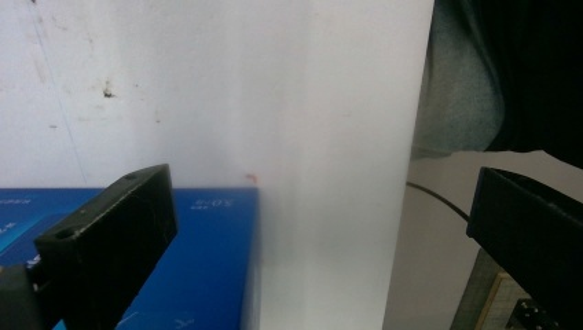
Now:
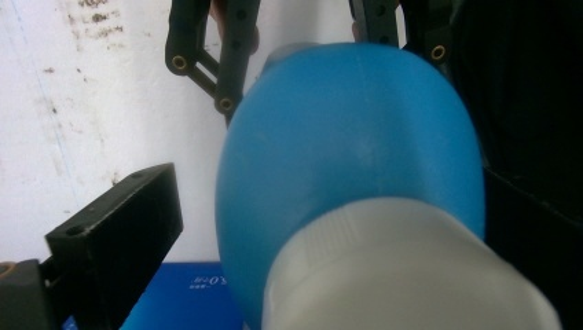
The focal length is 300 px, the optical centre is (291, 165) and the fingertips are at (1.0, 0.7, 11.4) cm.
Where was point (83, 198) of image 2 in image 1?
[71, 111]
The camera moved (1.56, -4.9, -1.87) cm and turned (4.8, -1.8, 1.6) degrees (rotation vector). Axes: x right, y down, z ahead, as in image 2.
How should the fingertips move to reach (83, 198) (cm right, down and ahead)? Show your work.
Match in image 1: (71, 111)
Lens distortion: small
Corrected for the turn = (71, 111) rotated by (-4.8, 1.8, -1.6) degrees = (86, 143)
Disparity in y = 143 − 198 = -55 px
Pixels from centre = 143 − 165 = -22 px
Depth = (focal length × move down − pixels from centre × move ahead) / disparity = (300 × (-4.9) − (-22) × (-1.87)) / (-55) = (-1470 − 41.14) / (-55) = -1511.14 / (-55) = 27.5 cm
Right of the camera ≈ -19.4 cm
Down from the camera ≈ 3.1 cm
From the fingertips = (right, down, depth) − fingertips = (-19.4, 3.1, 27.5) − (1.0, 0.7, 11.4) = (-20.4, 2.4, 16.1) cm
Between the fingers? no
